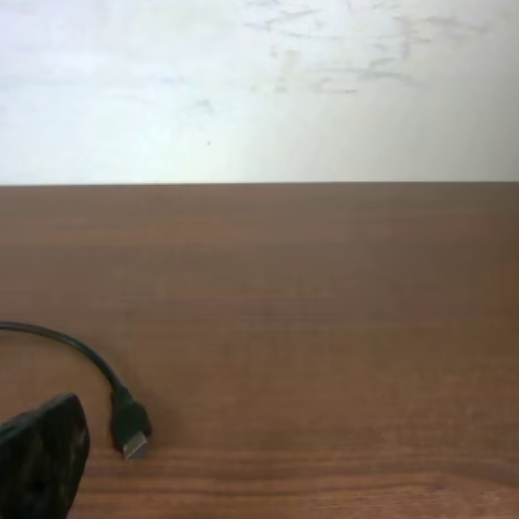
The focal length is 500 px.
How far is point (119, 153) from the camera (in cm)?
60.5
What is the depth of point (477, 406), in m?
0.321
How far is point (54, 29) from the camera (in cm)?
53.3
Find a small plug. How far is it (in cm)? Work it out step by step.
Location: (130, 428)
Edges: (130, 394), (130, 458)
Span in pixels = 458 - 394 = 64 px
True span ≈ 4.0 cm
Depth = focal length × true span / span in pixels = 500 × 4.0 / 64 = 31.2 cm
